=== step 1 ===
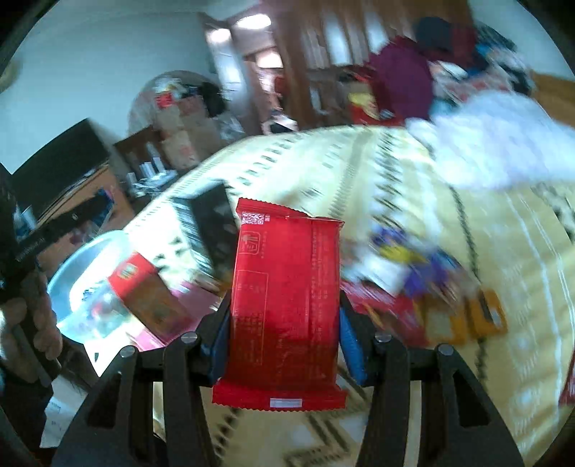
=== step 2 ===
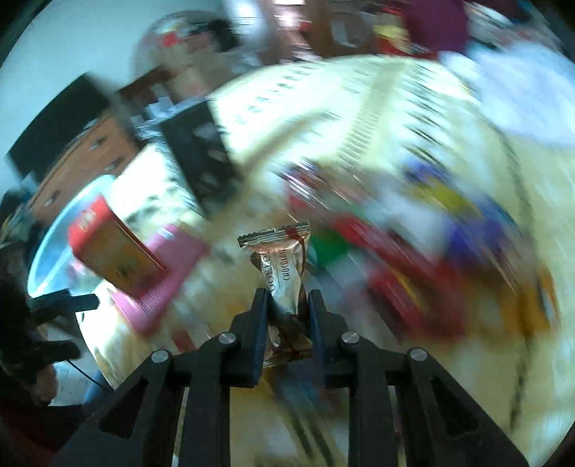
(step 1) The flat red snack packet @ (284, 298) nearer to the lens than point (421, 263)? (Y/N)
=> Y.
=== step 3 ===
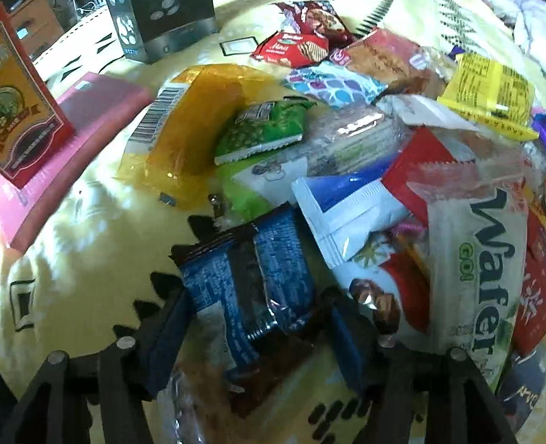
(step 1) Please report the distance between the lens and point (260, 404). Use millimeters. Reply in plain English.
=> The distance from the camera to point (260, 404) is 77 mm.
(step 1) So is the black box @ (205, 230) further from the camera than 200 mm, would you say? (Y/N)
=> Y.
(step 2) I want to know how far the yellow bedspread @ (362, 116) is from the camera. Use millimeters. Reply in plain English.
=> Seen from the camera, the yellow bedspread @ (362, 116) lies at a depth of 423 mm.
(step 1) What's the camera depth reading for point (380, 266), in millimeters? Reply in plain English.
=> The distance from the camera to point (380, 266) is 365 mm.
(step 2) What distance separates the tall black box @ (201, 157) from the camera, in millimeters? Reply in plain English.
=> Measured from the camera, the tall black box @ (201, 157) is 288 mm away.
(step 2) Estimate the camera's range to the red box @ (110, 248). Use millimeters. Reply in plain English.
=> The range from the camera to the red box @ (110, 248) is 196 mm.
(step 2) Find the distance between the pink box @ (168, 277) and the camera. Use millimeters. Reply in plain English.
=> In camera coordinates, the pink box @ (168, 277) has a depth of 280 mm.
